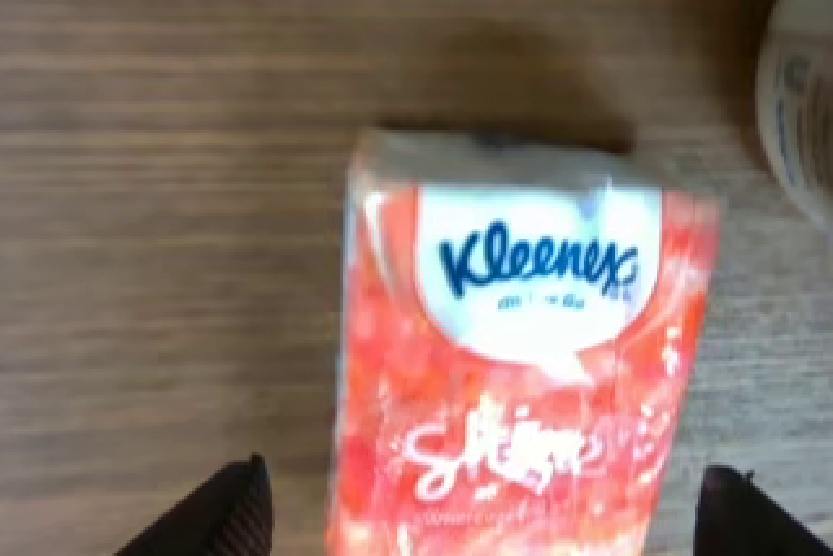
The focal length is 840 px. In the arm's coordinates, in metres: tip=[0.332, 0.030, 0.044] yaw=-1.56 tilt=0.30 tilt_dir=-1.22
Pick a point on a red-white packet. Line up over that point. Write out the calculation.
Red-white packet: pixel (528, 250)
Where the gripper would land: (436, 397)
Error right in the image ≈ 0.013 m
Error up in the image ≈ 0.021 m
Image right, in the arm's axes = (cos(yaw), sin(yaw)) = (cos(-1.56), sin(-1.56)) = (0.011, -1.000)
Image up, in the arm's axes = (-sin(yaw), cos(yaw)) = (1.000, 0.011)
Move = error right * image right + error up * image up = 0.013 * (0.011, -1.000) + 0.021 * (1.000, 0.011) = (0.021, -0.013) m
Goal = tip + move = (0.332, 0.030) + (0.021, -0.013) = (0.353, 0.017) m
Distance to move = sqrt(0.021^2 + (-0.013)^2) = 0.025 m
Lined up before the move (within 0.02 m)? 0.025 >= 0.02, so no
